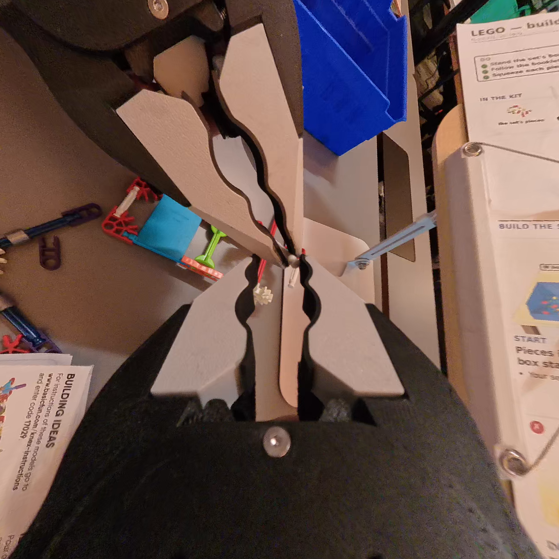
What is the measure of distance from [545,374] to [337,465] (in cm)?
17.5

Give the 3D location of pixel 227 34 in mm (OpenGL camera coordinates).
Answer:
(-20, 94, -90)

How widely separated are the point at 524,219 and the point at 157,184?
232 mm

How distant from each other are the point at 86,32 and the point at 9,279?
0.161m

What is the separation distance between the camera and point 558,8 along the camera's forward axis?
9.479ft

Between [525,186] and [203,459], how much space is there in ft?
0.822

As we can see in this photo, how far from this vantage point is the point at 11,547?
12.2cm

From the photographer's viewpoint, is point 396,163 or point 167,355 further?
point 396,163

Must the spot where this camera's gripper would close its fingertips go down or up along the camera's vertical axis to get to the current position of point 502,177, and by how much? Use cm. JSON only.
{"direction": "up", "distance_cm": 6.1}

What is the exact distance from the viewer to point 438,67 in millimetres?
1766

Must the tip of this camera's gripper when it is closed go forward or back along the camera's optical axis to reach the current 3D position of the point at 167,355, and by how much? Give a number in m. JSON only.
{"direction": "back", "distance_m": 0.080}

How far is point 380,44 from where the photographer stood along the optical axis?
1.234 ft

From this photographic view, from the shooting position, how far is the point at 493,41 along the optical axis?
20.8cm

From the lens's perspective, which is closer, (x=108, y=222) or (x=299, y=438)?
(x=299, y=438)

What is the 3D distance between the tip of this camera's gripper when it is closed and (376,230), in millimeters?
307

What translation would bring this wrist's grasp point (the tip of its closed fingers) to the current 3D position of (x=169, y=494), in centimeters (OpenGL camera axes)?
(-2.0, -5.3, 11.0)

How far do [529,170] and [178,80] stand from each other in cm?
23.7

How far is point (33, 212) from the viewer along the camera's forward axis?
16.5 centimetres

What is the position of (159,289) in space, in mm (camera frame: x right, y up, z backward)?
(-103, -9, -202)

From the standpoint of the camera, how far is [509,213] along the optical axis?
16.7cm

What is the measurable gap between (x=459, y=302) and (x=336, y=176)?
27.4cm

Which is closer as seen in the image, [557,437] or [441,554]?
[441,554]

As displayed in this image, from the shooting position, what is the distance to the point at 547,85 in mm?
186

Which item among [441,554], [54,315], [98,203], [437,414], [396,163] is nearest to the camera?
[441,554]

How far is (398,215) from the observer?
0.449 m

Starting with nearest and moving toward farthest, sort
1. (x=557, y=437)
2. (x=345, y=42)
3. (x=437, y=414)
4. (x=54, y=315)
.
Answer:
(x=437, y=414)
(x=557, y=437)
(x=54, y=315)
(x=345, y=42)

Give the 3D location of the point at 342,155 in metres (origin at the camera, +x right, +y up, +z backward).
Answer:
(0.102, 0.202, -0.381)
